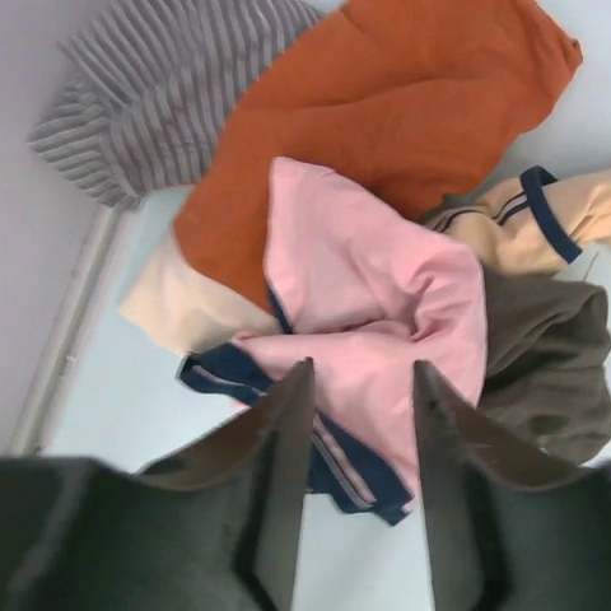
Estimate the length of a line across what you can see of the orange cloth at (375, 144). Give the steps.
True size ≈ 10.1 cm
Endpoints: (285, 53), (436, 206)
Size in pixels = √((436 − 285)² + (206 − 53)²) = 215 px
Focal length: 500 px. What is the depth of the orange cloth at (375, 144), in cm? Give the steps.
Depth = focal length × true size ÷ size in pixels = 500 × 10.1 ÷ 215 = 23.5 cm
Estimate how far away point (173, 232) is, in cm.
25.5
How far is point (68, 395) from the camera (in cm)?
31.9
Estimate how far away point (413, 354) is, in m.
0.207
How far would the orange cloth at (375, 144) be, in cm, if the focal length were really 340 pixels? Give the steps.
Depth = focal length × true size ÷ size in pixels = 340 × 10.1 ÷ 215 = 16.0 cm
